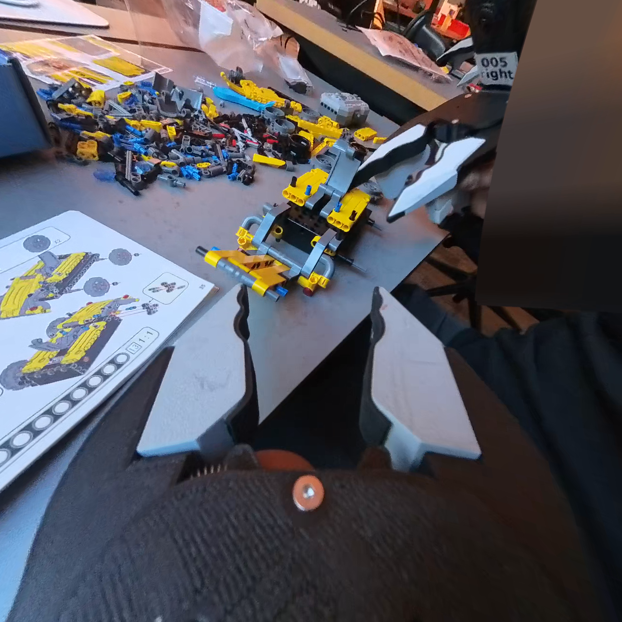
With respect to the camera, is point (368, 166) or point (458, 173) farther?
point (368, 166)

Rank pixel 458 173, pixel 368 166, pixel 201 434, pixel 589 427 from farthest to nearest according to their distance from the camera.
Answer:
pixel 368 166, pixel 458 173, pixel 589 427, pixel 201 434

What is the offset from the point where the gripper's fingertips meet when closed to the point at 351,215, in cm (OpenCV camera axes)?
(3.7, -7.2, 8.6)

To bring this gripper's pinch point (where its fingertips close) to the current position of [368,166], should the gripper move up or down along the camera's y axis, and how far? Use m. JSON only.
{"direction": "up", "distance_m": 0.132}

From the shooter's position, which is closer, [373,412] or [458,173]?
[373,412]

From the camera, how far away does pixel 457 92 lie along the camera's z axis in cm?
60.2

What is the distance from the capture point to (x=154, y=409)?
69mm

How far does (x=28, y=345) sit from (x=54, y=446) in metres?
0.055

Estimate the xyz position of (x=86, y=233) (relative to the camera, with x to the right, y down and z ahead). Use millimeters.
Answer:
(-163, -57, 189)

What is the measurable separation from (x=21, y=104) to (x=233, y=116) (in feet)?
0.762

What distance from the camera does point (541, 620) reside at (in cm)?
3.7

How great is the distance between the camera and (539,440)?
0.177 meters

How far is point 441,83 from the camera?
61.3 cm

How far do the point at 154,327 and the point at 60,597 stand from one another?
14.0cm

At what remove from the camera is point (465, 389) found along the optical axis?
0.245 ft

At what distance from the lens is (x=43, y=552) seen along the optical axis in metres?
0.046

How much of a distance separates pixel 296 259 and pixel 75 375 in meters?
0.162

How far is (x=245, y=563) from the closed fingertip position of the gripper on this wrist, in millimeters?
124

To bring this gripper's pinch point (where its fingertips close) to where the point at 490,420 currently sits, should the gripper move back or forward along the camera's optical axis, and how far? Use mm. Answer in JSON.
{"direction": "back", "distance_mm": 86}

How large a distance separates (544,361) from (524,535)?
221 mm

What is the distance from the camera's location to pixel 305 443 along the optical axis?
0.519 feet

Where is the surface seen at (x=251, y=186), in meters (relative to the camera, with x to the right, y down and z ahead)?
(-0.066, -0.138, 0.288)

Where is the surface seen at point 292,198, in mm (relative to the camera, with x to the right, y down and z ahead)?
(-17, -104, 240)

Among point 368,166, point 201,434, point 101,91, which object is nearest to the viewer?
point 201,434

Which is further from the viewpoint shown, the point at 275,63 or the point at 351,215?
the point at 275,63

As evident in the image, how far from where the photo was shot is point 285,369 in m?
0.174

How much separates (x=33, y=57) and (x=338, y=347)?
19.55 inches
